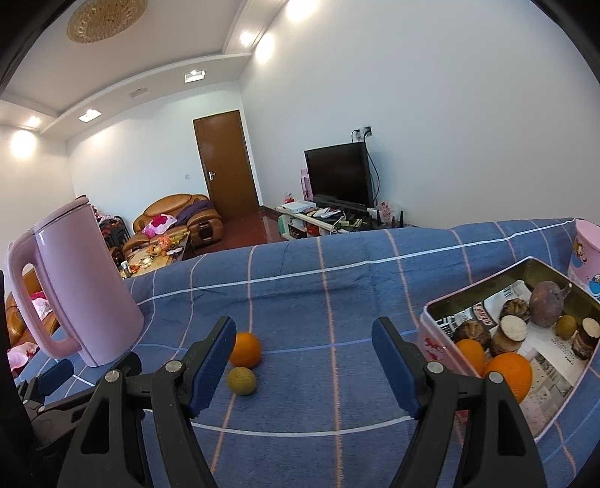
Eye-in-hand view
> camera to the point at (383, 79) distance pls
Around 1.05m
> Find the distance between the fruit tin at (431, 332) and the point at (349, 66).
Around 1.82m
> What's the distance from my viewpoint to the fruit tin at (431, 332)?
Around 0.15m
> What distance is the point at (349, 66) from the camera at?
Around 1.22m
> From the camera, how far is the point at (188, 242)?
Around 1.99m
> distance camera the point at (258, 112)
Around 3.02m
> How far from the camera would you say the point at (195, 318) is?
Around 0.27m
